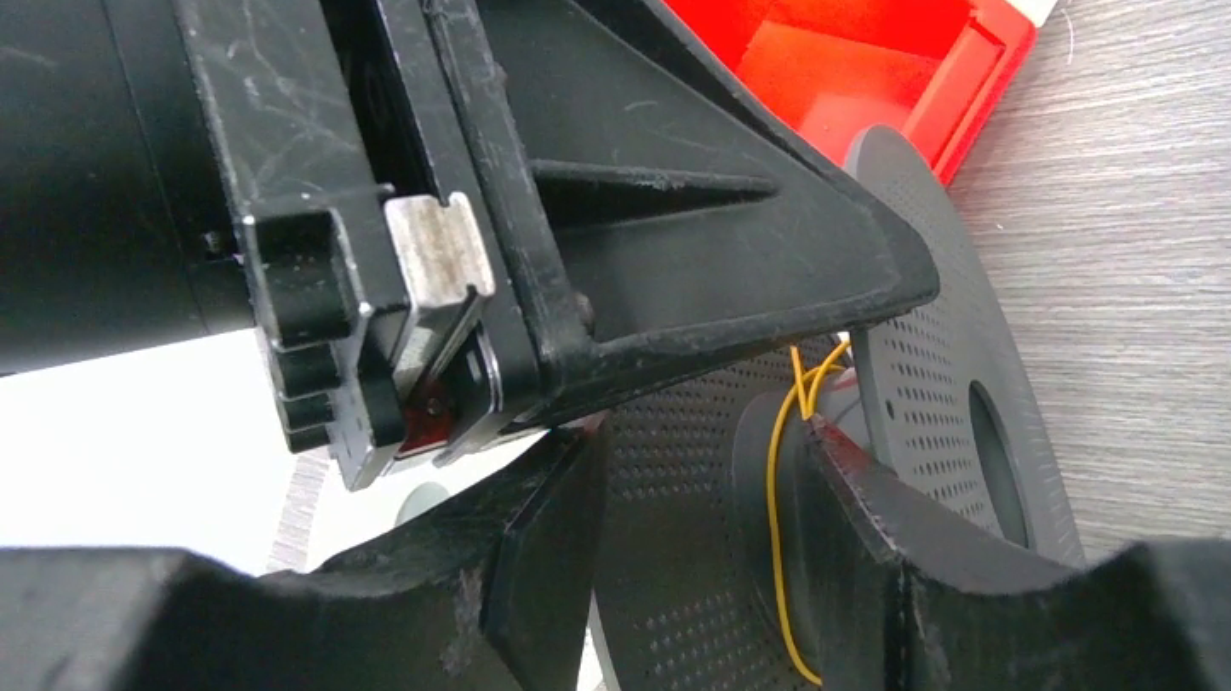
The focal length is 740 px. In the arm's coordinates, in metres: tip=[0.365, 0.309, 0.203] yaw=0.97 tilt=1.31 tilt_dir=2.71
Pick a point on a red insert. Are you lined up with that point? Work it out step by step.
Red insert: at (858, 31)
Where the gripper would land, going straight down: (697, 431)
Error right in the image ≈ -0.012 m (measured in the arm's xy plane; from this camera angle, the point appears right of the landing spot)
Error up in the image ≈ 0.249 m
Image right, in the arm's axes = (cos(yaw), sin(yaw)) = (cos(0.97), sin(0.97)) = (0.565, 0.825)
Image up, in the arm's axes = (-sin(yaw), cos(yaw)) = (-0.825, 0.565)
Move = error right × image right + error up × image up = -0.012 × (0.565, 0.825) + 0.249 × (-0.825, 0.565) = (-0.212, 0.131) m
Goal = tip + move = (0.365, 0.309) + (-0.212, 0.131) = (0.153, 0.440) m
Distance to move = √((-0.212)² + 0.131²) = 0.249 m
Lined up (within 0.02 m)? 0.249 ≥ 0.02, so no
